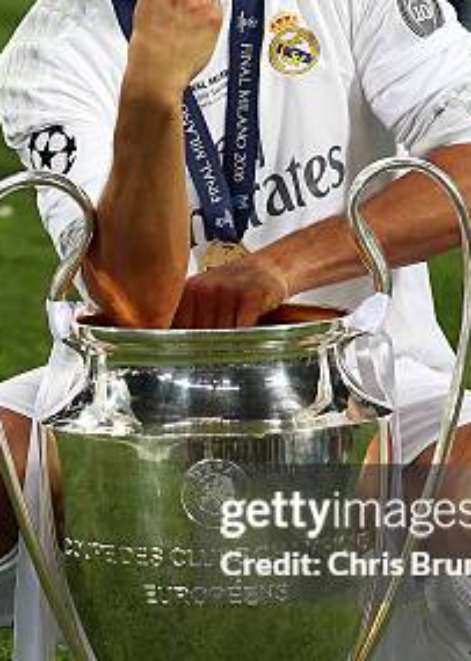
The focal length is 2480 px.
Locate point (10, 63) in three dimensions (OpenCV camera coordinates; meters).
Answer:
(-0.27, -0.32, 3.01)

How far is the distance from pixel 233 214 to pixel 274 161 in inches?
3.3

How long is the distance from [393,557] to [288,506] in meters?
0.17

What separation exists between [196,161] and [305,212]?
16 centimetres

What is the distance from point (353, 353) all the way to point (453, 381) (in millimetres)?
111

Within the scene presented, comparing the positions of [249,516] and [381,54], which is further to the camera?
[381,54]

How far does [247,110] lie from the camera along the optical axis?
9.67 ft

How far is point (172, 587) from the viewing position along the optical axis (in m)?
2.56

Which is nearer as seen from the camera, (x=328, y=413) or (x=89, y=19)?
(x=328, y=413)

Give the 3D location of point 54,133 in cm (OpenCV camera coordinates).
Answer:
(-21, -23, 290)

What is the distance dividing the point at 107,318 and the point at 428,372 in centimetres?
51

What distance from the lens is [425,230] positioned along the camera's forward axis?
2.77 meters

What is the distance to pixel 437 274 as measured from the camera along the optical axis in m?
6.20

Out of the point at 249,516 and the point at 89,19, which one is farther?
the point at 89,19

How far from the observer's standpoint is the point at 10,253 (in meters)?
6.52

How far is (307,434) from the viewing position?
2.53 meters

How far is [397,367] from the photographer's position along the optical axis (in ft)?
9.85

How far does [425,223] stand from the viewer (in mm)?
2764

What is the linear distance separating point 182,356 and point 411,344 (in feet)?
1.95

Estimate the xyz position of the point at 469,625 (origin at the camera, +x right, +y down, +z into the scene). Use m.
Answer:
(0.26, 0.33, 2.80)

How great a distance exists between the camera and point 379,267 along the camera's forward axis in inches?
103
